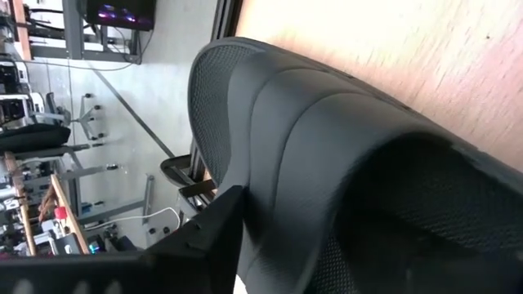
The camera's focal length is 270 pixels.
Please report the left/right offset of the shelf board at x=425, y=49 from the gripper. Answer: Right by 12.5 centimetres
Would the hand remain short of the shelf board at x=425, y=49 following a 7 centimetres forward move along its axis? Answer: Yes
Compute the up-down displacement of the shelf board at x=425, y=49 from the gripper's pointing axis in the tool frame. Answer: Up by 5.9 centimetres
